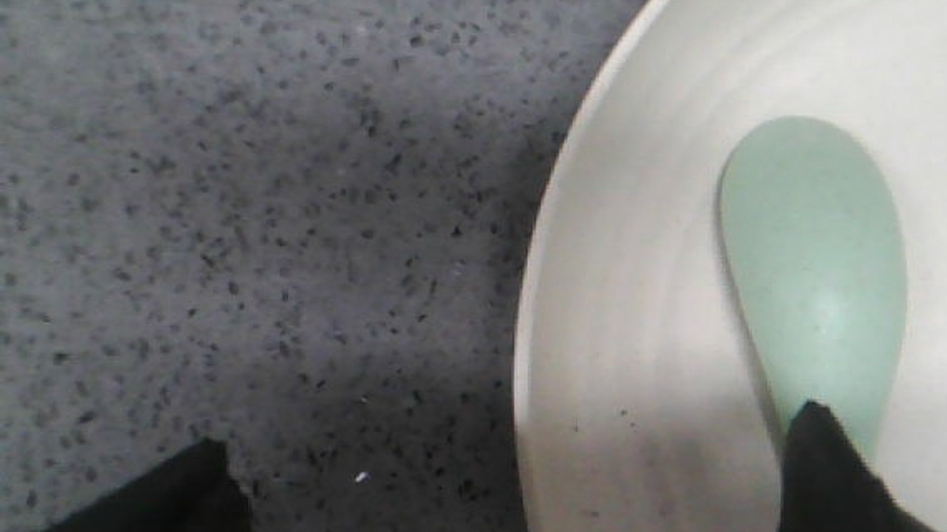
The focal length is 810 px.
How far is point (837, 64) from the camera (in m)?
0.18
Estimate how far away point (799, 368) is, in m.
0.17
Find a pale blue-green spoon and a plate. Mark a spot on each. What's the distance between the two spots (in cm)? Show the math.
Pale blue-green spoon: at (811, 236), depth ≈ 16.4 cm
Plate: at (937, 62), depth ≈ 18.0 cm
Difference across the image ≈ 5.2 cm
Depth difference = 18.0 - 16.4 = 1.6 cm
Total distance = √(difference across the image² + depth difference²) = √(5.2² + 1.6²) = 5.4 cm
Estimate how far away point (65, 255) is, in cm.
16.7
